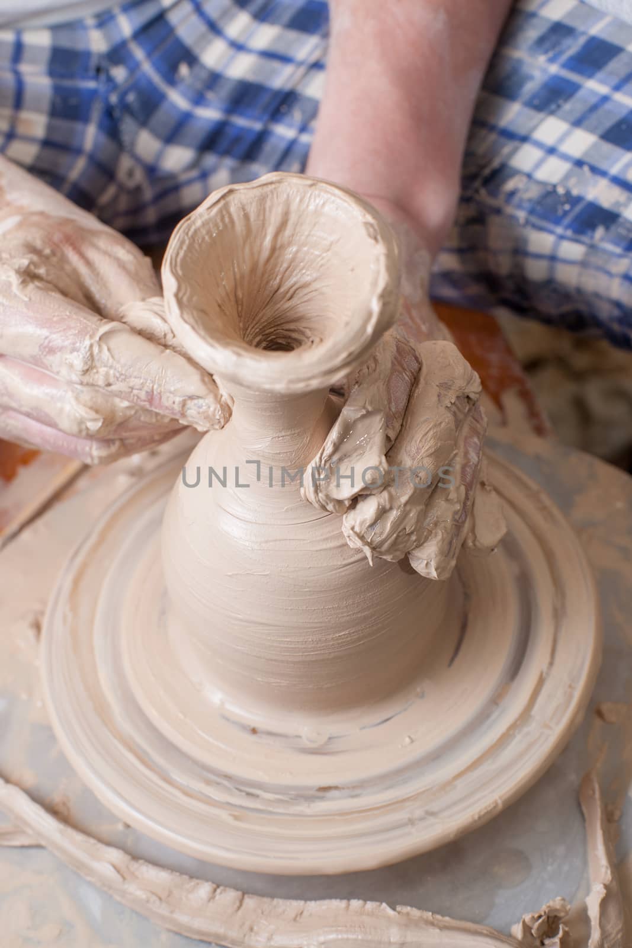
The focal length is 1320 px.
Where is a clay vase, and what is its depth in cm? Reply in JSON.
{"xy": [241, 477], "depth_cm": 56.3}
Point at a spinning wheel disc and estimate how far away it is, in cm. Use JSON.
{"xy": [333, 756], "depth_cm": 62.9}
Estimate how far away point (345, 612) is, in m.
0.574
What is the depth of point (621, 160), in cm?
77.9
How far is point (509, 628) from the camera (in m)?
0.671
